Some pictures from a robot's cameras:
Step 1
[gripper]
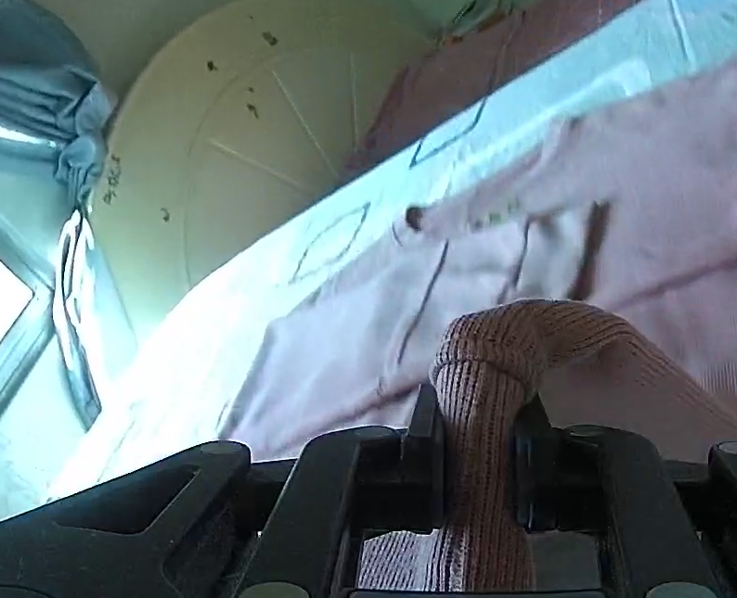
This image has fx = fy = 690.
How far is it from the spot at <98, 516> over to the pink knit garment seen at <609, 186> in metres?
Somewhere around 0.418m.
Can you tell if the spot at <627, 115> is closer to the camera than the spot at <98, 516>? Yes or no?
No
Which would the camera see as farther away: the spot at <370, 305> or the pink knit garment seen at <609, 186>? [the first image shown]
Probably the spot at <370, 305>.
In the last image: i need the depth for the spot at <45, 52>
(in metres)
Close to 1.257m.
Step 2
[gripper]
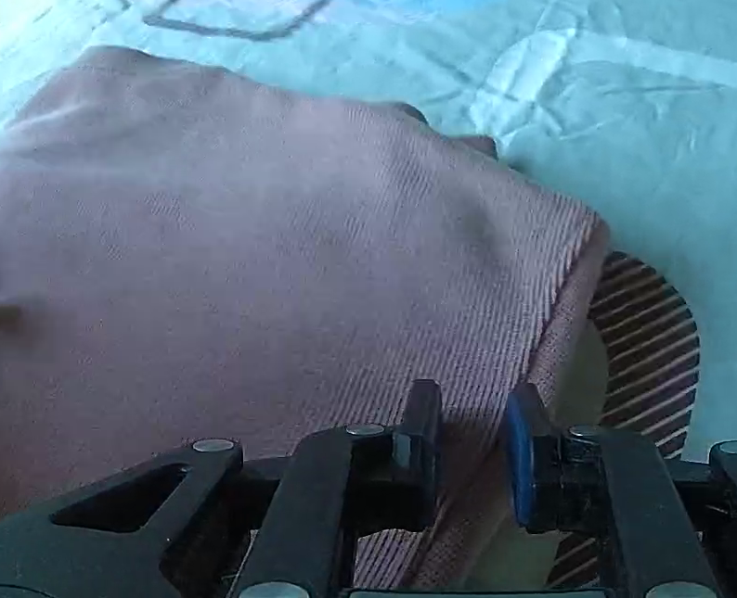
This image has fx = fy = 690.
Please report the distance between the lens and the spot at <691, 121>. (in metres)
I'd estimate 0.251m.
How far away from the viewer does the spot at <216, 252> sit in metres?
About 0.203m.
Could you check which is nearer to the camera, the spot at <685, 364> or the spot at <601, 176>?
Should be the spot at <685, 364>.
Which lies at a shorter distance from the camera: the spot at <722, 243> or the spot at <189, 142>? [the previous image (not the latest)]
The closer one is the spot at <722, 243>.
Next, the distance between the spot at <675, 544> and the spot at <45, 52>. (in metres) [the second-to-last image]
That's roughly 1.479m.
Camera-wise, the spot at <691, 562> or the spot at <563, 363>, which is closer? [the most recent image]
The spot at <691, 562> is the nearer one.
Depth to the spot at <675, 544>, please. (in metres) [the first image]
0.066m, roughly.
